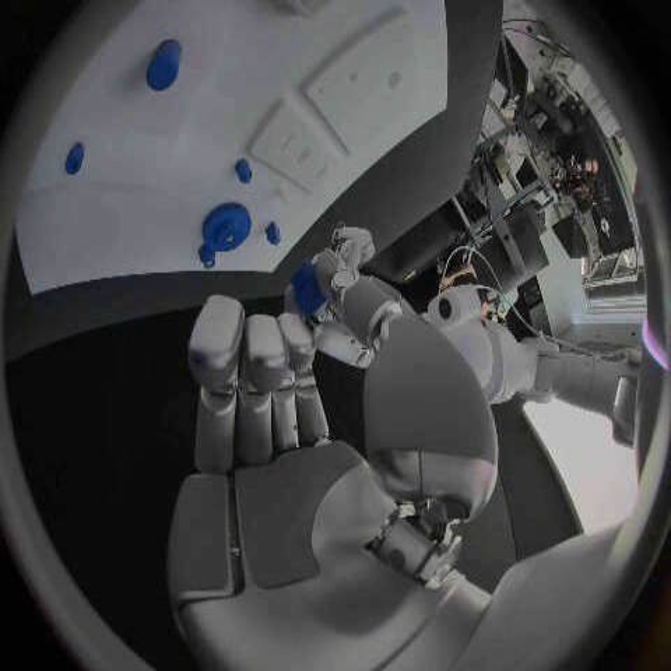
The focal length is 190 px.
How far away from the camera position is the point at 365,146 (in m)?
0.195

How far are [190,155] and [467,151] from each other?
1.660ft

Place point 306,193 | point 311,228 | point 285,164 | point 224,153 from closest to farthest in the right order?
point 224,153, point 285,164, point 306,193, point 311,228

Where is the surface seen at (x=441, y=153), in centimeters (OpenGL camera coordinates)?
(21.6, 28.4, -26.3)

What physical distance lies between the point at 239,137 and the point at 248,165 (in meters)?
0.025

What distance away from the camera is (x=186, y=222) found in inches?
6.08

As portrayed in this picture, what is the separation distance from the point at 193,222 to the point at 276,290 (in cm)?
31.7

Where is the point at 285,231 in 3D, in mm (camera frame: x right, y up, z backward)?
(-71, 133, -281)

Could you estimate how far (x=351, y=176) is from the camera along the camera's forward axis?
242 mm

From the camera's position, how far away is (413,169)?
289 mm

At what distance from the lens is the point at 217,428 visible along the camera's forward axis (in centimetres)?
7.1

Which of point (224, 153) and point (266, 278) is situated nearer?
point (224, 153)

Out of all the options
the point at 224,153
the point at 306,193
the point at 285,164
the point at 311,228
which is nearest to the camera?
the point at 224,153

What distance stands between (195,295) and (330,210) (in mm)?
265

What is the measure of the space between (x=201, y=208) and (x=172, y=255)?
0.065 metres

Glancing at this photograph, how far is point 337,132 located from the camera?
6.19 inches

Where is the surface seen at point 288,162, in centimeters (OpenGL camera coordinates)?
(-4.3, 14.4, -16.3)

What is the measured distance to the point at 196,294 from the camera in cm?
27.8

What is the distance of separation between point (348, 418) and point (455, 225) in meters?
1.268

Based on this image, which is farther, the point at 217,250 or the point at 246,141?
the point at 217,250

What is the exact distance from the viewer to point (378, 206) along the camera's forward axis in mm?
365

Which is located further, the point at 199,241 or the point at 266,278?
the point at 266,278

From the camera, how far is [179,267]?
7.70 inches
